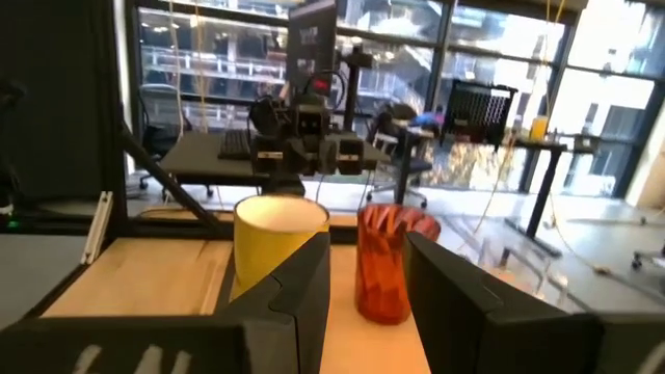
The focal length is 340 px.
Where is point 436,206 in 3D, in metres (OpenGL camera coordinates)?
(1.208, -0.234, -4.132)

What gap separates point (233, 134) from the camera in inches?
64.44

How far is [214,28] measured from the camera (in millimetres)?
3789

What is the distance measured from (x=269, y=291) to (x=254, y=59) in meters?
4.26

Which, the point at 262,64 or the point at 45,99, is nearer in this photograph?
the point at 45,99

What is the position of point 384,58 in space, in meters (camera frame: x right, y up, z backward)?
(0.601, 1.664, -4.349)

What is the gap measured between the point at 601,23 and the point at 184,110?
5580mm

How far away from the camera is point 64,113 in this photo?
1.04 meters

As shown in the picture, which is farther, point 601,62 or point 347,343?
point 601,62

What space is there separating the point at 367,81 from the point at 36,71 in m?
3.77

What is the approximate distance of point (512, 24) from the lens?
443.9 cm

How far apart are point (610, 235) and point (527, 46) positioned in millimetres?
2644

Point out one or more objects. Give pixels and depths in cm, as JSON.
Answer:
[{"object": "cup", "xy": [393, 259], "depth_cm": 34.8}, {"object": "mug", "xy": [276, 244], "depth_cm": 29.5}]

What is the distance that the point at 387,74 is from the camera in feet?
14.47

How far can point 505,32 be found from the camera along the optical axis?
14.633 ft

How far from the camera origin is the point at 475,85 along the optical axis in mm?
2558

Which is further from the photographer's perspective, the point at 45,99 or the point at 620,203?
the point at 620,203

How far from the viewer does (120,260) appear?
2.218 ft
